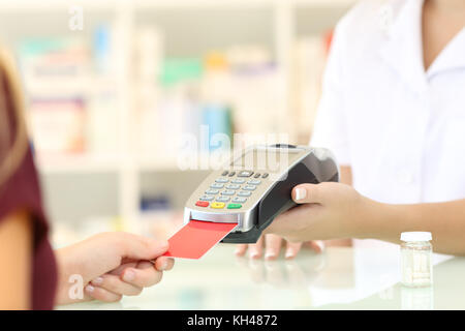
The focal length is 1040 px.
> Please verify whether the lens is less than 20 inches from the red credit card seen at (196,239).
No.
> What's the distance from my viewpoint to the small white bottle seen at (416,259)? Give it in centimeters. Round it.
101 centimeters.
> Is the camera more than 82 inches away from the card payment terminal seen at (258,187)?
No.
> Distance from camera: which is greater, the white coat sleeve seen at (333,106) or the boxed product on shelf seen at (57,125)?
The boxed product on shelf.
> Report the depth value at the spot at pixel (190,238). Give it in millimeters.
982 millimeters.
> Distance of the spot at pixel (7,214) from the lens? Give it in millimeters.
674 millimeters.
